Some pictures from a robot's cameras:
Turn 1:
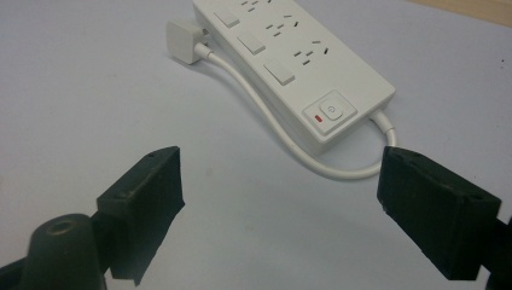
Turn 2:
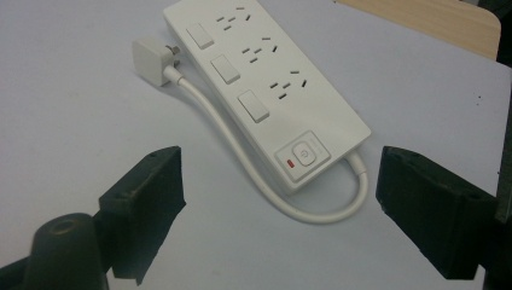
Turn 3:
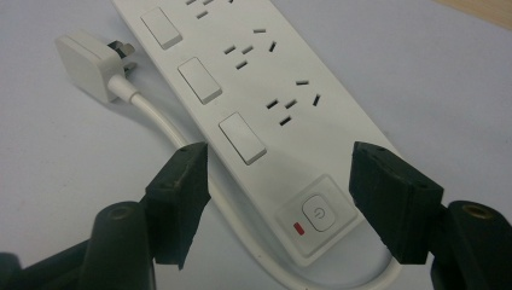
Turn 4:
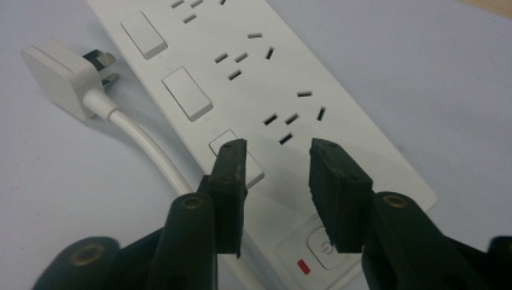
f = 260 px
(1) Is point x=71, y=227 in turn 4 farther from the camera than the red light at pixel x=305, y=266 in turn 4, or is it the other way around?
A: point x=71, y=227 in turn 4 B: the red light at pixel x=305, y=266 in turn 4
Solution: A
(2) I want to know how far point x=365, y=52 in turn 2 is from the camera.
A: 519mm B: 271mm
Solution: B
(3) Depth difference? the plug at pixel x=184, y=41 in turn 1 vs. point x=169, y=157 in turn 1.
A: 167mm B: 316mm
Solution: A
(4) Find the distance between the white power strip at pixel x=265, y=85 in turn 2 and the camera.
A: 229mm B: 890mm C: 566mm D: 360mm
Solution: A
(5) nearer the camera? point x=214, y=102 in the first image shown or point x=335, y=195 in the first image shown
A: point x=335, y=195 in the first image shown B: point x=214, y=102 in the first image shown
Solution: A
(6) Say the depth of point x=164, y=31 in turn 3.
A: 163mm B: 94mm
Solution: A
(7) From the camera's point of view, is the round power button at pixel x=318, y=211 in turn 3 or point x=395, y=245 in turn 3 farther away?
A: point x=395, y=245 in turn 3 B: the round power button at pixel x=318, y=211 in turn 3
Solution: B
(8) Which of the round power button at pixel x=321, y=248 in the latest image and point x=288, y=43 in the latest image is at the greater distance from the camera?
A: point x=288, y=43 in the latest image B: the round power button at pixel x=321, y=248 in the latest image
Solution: A
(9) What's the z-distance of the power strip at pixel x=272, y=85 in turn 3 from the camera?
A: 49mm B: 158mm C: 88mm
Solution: B
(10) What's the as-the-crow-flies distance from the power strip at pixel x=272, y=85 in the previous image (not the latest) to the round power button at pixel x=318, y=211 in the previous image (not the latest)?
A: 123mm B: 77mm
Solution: B
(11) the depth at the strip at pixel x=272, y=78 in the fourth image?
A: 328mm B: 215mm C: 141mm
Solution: C
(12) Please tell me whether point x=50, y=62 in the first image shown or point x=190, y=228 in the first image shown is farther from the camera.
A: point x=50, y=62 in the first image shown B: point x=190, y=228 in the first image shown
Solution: A
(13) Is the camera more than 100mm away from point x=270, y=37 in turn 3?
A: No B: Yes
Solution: B
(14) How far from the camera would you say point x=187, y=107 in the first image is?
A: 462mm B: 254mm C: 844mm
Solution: B
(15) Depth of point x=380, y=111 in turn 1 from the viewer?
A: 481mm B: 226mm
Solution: B
